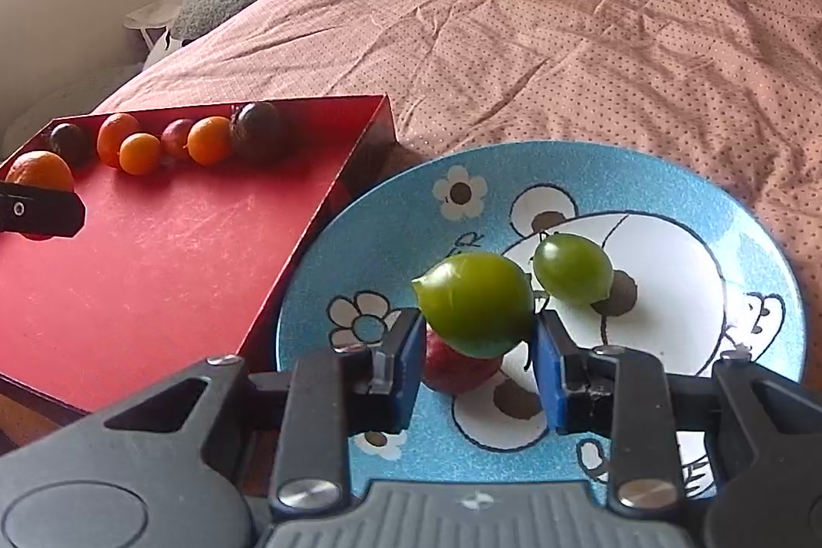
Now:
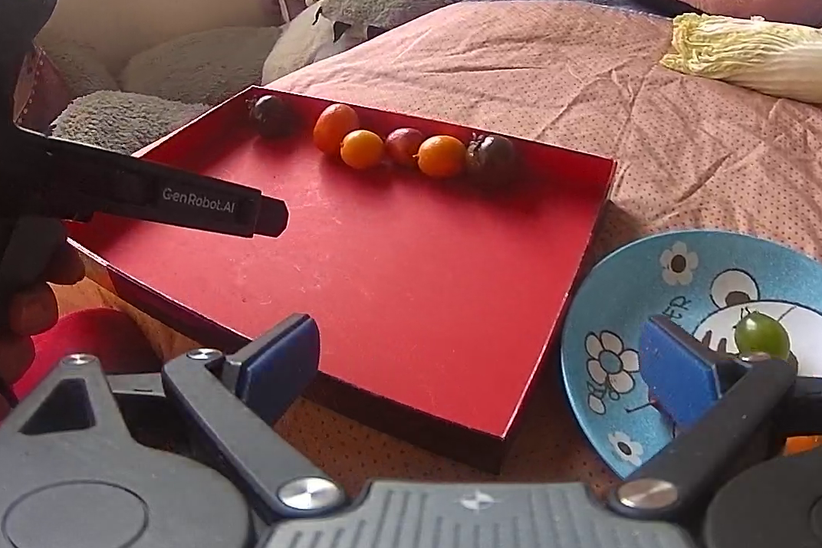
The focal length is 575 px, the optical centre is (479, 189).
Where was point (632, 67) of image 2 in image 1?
[440, 0]
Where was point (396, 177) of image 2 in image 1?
[176, 174]
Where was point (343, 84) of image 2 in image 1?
[146, 95]
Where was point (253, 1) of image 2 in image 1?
[120, 43]
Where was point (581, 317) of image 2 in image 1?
[321, 280]
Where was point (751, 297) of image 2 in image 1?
[567, 216]
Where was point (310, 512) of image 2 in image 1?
on the gripper
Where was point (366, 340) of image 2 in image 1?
[122, 352]
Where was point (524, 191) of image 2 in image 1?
[298, 155]
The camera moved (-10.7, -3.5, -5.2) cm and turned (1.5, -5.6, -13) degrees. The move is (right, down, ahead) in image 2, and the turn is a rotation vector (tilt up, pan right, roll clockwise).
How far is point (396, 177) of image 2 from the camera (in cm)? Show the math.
Match in image 1: (176, 174)
Lens distortion: too large to triangulate
Depth by eye ≈ 43.3 cm
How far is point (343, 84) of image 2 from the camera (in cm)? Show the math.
Match in image 1: (146, 95)
Lens distortion: too large to triangulate
Depth by eye ≈ 56.5 cm
